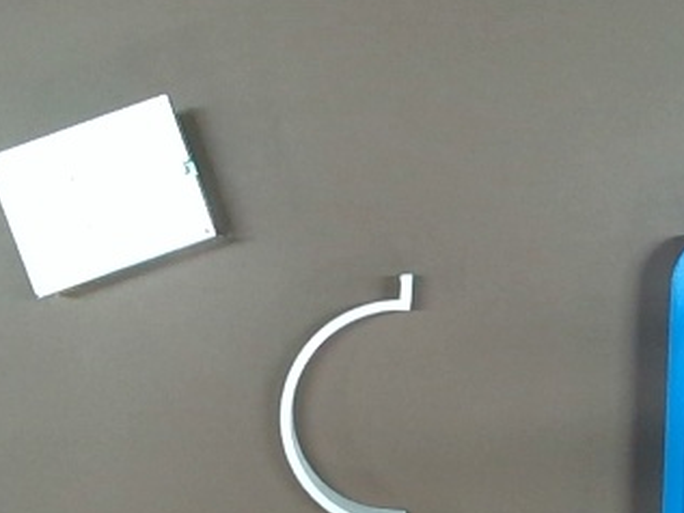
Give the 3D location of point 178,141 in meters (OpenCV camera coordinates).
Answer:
(-0.108, -0.075, 0.563)

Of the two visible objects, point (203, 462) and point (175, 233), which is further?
point (203, 462)

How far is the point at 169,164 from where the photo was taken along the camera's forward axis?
56.3cm

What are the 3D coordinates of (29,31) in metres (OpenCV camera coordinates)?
(-0.218, -0.156, 0.605)

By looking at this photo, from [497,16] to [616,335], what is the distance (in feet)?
0.786

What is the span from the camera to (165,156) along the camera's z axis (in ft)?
1.849

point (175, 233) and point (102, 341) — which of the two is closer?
point (175, 233)

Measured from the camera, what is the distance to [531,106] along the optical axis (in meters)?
0.596

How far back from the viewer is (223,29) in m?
0.602

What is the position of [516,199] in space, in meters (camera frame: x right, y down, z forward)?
(0.124, -0.039, 0.596)

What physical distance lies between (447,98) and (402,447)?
25.0cm

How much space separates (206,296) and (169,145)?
0.109 m

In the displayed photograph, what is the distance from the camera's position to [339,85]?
1.967 feet

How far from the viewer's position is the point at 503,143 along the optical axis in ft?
1.957

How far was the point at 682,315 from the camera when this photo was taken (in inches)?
22.08

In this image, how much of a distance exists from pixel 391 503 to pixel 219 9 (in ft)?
1.218

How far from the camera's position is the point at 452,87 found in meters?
0.597

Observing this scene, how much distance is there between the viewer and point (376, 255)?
59.9cm

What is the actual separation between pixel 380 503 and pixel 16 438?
271 mm

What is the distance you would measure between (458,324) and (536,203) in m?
0.101
